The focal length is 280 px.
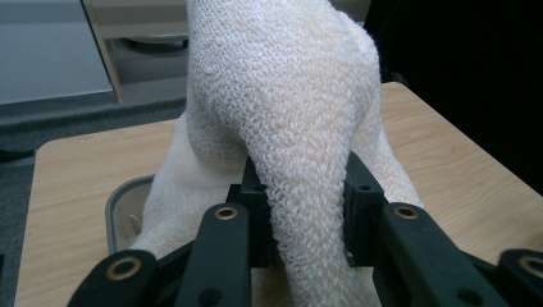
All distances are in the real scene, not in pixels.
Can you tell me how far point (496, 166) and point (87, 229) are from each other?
72.0cm

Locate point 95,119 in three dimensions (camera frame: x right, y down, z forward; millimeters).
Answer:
(-838, -163, 1313)

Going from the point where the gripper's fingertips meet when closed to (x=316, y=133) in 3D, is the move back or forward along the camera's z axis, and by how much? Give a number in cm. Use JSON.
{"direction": "back", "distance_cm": 3.3}

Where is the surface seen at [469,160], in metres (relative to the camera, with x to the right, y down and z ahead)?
(0.395, 0.014, 0.552)

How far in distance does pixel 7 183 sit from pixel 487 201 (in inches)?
58.16

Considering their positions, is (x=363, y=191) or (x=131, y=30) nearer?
(x=363, y=191)

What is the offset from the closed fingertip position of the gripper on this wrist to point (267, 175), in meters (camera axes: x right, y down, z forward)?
(-0.011, -0.001, -0.035)

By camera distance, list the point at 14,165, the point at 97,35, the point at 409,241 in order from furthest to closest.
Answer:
the point at 97,35 → the point at 14,165 → the point at 409,241

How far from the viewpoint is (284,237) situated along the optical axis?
3.06 inches

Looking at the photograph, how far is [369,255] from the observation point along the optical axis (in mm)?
78

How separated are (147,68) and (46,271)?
155.4 centimetres

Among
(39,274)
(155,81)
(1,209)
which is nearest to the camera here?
(39,274)

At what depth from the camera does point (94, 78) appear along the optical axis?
1.31 metres

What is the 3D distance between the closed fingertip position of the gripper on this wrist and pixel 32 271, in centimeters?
38.2

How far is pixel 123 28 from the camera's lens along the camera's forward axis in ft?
4.03

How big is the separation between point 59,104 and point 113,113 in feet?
0.86

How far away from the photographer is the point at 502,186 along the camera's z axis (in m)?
0.52

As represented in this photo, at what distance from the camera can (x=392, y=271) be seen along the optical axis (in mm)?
69

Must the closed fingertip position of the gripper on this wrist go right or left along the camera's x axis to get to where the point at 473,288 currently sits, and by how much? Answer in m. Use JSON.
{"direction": "right", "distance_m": 0.026}

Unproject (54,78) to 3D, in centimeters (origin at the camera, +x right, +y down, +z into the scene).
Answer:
(-98.4, -34.1, 124.7)

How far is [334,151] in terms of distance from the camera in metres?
0.08

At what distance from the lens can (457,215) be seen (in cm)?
45.6

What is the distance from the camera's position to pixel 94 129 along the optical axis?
127.0cm

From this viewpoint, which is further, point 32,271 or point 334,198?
point 32,271

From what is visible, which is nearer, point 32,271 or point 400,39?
point 32,271

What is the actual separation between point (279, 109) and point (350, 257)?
0.05m

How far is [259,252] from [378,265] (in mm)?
33
